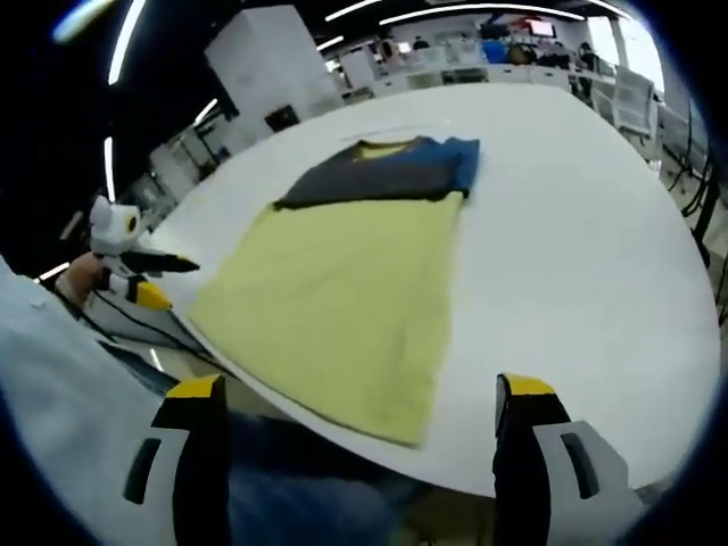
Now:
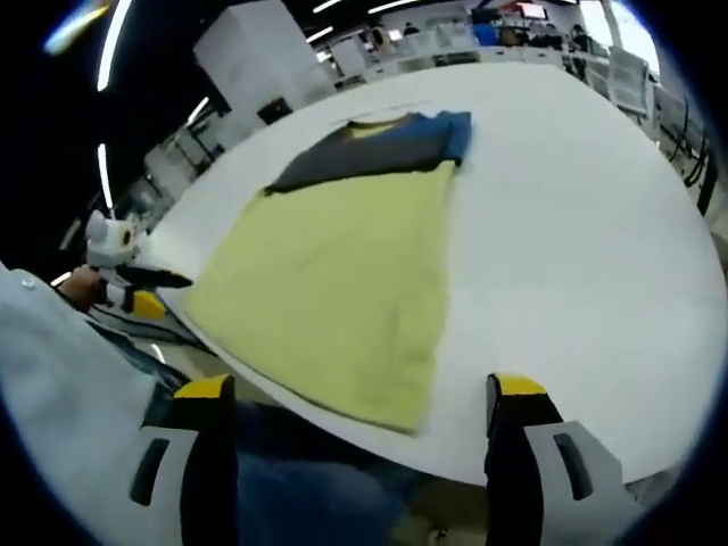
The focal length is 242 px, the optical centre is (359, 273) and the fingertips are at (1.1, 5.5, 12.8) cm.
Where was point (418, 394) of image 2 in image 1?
[422, 410]
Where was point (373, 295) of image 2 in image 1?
[381, 318]
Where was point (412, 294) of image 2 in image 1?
[418, 319]
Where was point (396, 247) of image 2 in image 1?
[404, 275]
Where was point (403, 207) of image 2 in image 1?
[411, 236]
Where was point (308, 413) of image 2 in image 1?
[318, 427]
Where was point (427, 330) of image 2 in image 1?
[431, 353]
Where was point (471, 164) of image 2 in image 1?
[478, 194]
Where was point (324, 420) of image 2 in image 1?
[333, 433]
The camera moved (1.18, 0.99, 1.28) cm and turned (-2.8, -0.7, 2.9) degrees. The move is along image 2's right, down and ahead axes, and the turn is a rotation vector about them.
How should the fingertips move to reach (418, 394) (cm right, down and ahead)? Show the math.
In image 1: (422, 410)
Lens distortion: too large to triangulate
Depth by eye ≈ 12.1 cm
Right of the camera ≈ 3.3 cm
Down from the camera ≈ 6.8 cm
From the fingertips = (right, down, depth) − fingertips = (3.3, 6.8, 12.1) − (1.1, 5.5, 12.8) = (2.2, 1.3, -0.7) cm
Between the fingers? maybe
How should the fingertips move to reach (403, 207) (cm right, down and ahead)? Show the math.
In image 1: (411, 236)
Lens distortion: small
Corrected for the turn = (411, 236) rotated by (2.8, 0.7, -2.9) degrees = (412, 221)
Shift in y = 221 − 207 = 14 px
Pixels from centre = 221 − 273 = -52 px
Depth = (focal length × move down − pixels from centre × move ahead) / shift = (242 × 0.99 − (-52) × 1.28) / 14 = (239.58 − (-66.56)) / 14 = 306.14 / 14 = 21.9 cm
Right of the camera ≈ 4.1 cm
Down from the camera ≈ -6.2 cm
From the fingertips = (right, down, depth) − fingertips = (4.1, -6.2, 21.9) − (1.1, 5.5, 12.8) = (3.0, -11.7, 9.1) cm
Between the fingers? no
